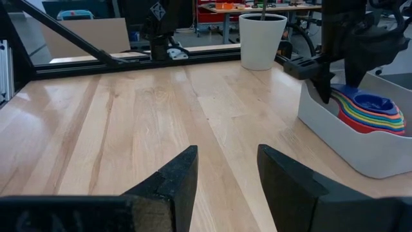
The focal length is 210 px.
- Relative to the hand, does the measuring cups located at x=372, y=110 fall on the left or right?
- To reach the measuring cups located at x=372, y=110, the hand has to go right.
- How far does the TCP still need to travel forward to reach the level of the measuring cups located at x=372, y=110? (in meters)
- The approach depth from the fingertips to the measuring cups located at x=372, y=110 is about 0.189m.
